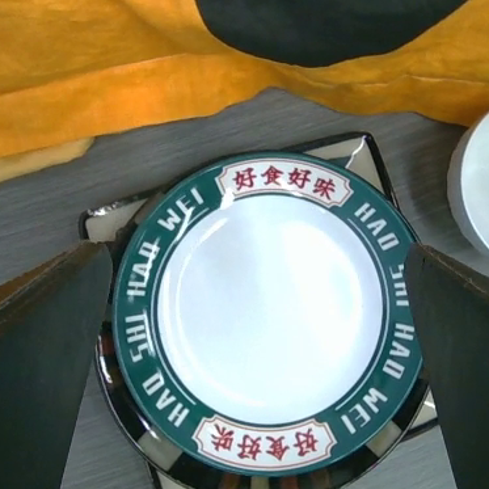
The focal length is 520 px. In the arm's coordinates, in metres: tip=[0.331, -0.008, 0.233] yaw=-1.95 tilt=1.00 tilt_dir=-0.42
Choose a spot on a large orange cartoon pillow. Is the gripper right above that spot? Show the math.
Large orange cartoon pillow: at (34, 15)
Spot straight below the gripper: (238, 254)
Gap right in the picture ≈ -0.105 m
Gap up in the picture ≈ 0.118 m
Picture right, in the arm's axes = (cos(yaw), sin(yaw)) = (cos(-1.95), sin(-1.95)) = (-0.370, -0.929)
Picture up, in the arm's axes = (-sin(yaw), cos(yaw)) = (0.929, -0.370)
Move = gap right × picture right + gap up × picture up = -0.105 × (-0.370, -0.929) + 0.118 × (0.929, -0.370) = (0.148, 0.054) m
Target = tip + move = (0.331, -0.008) + (0.148, 0.054) = (0.479, 0.046) m
Distance to move = √(0.148² + 0.054²) = 0.158 m
Lined up (within 0.02 m)? 0.158 ≥ 0.02, so no
